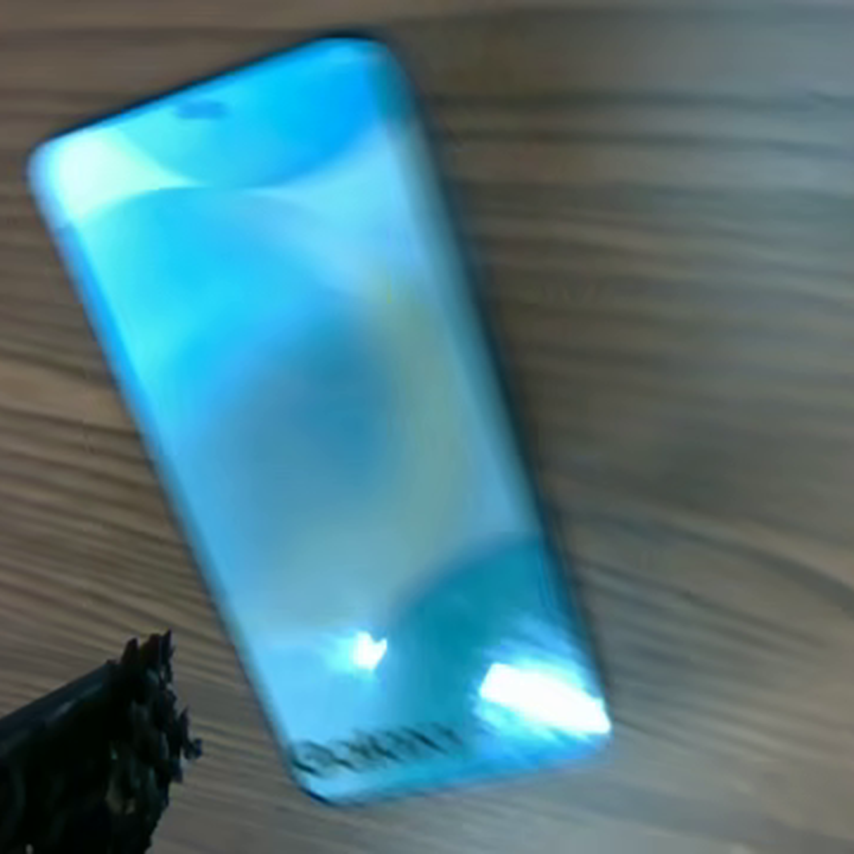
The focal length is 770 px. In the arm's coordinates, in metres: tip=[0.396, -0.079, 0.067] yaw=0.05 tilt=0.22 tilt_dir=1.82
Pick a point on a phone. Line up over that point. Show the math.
Phone: pixel (240, 202)
Going straight down, the gripper lands at: (551, 504)
Offset right in the image ≈ -0.061 m
Offset up in the image ≈ 0.062 m
Image right, in the arm's axes = (cos(yaw), sin(yaw)) = (cos(0.05), sin(0.05)) = (0.999, 0.050)
Image up, in the arm's axes = (-sin(yaw), cos(yaw)) = (-0.050, 0.999)
Move = offset right × image right + offset up × image up = -0.061 × (0.999, 0.050) + 0.062 × (-0.050, 0.999) = (-0.064, 0.059) m
Goal = tip + move = (0.396, -0.079) + (-0.064, 0.059) = (0.332, -0.020) m
Distance to move = √((-0.064)² + 0.059²) = 0.087 m
Already lined up (within 0.02 m)? 0.087 ≥ 0.02, so no
